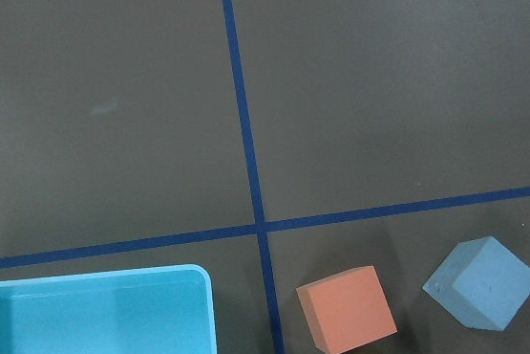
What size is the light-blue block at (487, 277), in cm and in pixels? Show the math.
Actual span ≈ 8.0 cm
Endpoints: (455, 316), (510, 251)
Apparent span = √((510 - 455)² + (316 - 251)²) = 85 px
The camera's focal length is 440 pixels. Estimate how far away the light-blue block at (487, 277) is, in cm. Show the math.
Depth = focal length × actual span / apparent span = 440 × 8.0 / 85 = 41.4 cm
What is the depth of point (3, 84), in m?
0.45
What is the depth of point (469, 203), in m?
0.46
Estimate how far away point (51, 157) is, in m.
0.44
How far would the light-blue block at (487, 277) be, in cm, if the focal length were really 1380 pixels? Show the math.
Depth = focal length × actual span / apparent span = 1380 × 8.0 / 85 = 129.9 cm
